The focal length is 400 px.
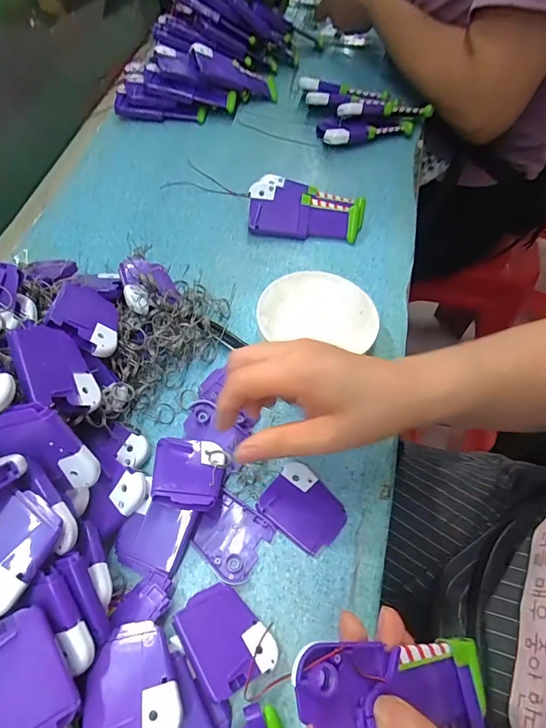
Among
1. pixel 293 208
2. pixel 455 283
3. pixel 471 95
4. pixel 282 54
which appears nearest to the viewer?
pixel 293 208

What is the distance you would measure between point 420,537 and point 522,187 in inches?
24.17

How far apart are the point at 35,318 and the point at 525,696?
0.426 m

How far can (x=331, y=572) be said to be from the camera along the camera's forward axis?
27.4cm

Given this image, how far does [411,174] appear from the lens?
0.564 m

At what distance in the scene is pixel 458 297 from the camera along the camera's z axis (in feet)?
2.981

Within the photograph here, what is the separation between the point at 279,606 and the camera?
0.843 ft

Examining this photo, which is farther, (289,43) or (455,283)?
(455,283)

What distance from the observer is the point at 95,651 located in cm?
19.8

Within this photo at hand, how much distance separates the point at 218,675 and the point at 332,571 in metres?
0.105

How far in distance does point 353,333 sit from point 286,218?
167 mm

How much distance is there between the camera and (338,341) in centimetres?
37.6

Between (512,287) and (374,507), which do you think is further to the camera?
(512,287)

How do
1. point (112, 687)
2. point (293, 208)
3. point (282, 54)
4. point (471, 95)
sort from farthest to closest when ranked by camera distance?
point (282, 54)
point (471, 95)
point (293, 208)
point (112, 687)

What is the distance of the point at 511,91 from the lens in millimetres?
582

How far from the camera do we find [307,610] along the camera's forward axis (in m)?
0.257

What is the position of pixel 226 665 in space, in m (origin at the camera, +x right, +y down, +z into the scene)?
(-0.030, 0.185, 0.214)

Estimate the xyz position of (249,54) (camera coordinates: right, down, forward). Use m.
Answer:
(-0.044, -0.409, 0.644)

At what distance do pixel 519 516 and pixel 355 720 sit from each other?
0.294 metres

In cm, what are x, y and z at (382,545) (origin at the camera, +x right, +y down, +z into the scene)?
(8.0, 14.0, 29.1)

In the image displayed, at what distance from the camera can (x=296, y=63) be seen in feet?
2.297

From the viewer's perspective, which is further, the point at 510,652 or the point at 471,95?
the point at 471,95

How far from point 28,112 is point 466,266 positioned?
4.384 ft
